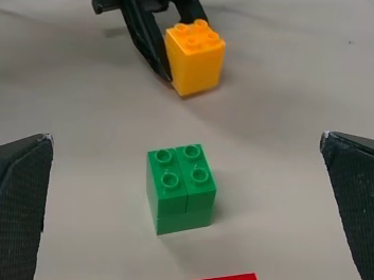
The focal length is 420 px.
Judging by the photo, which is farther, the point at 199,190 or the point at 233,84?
the point at 233,84

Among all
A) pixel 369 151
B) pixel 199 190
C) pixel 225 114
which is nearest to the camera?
pixel 369 151

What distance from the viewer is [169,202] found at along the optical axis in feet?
0.61

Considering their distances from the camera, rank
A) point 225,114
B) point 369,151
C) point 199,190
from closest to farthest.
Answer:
1. point 369,151
2. point 199,190
3. point 225,114

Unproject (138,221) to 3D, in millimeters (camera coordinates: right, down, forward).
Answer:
(-25, 41, 212)

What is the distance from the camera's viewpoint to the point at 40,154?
91 mm

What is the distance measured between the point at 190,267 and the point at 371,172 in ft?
0.43

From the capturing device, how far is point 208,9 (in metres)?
0.33

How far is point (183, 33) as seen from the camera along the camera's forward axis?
0.25 metres

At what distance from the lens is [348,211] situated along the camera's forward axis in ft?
0.31

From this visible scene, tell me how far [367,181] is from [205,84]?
18.5 centimetres

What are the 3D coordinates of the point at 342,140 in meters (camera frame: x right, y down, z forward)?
(0.034, 0.000, 0.095)

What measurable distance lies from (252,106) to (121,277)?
0.435 ft

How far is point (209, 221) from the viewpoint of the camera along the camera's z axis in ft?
0.67

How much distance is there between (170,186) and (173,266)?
0.04 meters

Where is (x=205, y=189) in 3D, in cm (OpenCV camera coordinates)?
(0.8, 2.1, 18.6)

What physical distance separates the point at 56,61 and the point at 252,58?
0.453 ft

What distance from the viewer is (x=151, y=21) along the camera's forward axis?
10.35 inches

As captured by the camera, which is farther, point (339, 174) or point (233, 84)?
point (233, 84)

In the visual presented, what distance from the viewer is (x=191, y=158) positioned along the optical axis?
0.19 metres

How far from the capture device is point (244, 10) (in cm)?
33.5

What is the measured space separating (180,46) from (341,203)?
0.17 metres

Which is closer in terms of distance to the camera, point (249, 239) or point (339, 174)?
point (339, 174)
